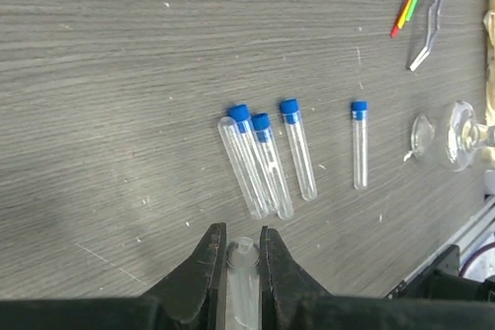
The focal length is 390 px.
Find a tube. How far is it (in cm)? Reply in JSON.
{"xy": [289, 109], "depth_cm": 29.0}
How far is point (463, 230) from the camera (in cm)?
60.9
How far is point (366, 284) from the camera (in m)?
0.411
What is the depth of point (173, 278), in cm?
9.3
